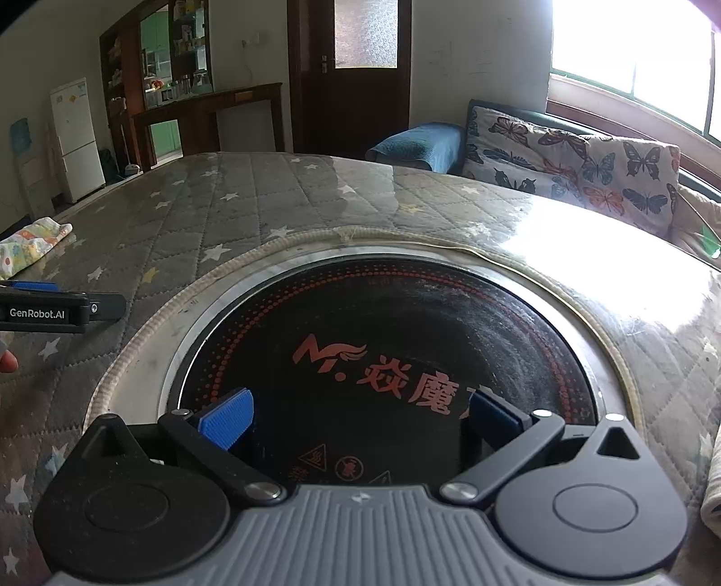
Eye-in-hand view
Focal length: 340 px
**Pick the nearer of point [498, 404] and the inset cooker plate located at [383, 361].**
Point [498, 404]

